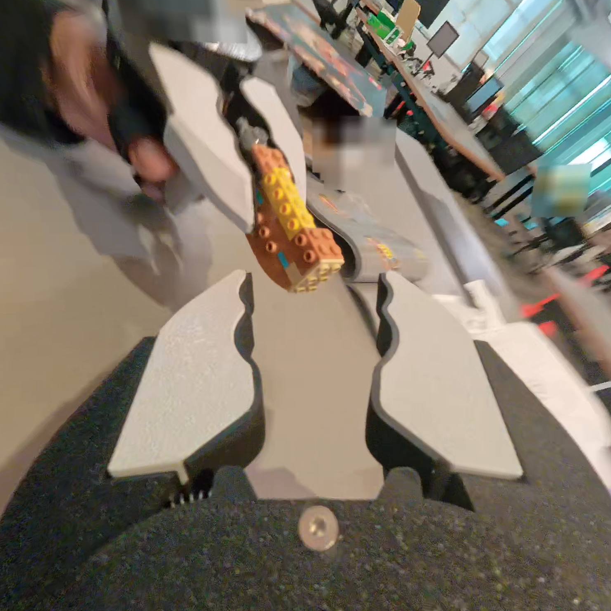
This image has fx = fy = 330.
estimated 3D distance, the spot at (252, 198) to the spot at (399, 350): 10 cm.
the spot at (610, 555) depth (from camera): 5 cm.
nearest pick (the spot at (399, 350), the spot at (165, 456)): The spot at (165, 456).
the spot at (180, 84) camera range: 15 cm.
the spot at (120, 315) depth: 21 cm.
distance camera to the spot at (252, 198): 15 cm.
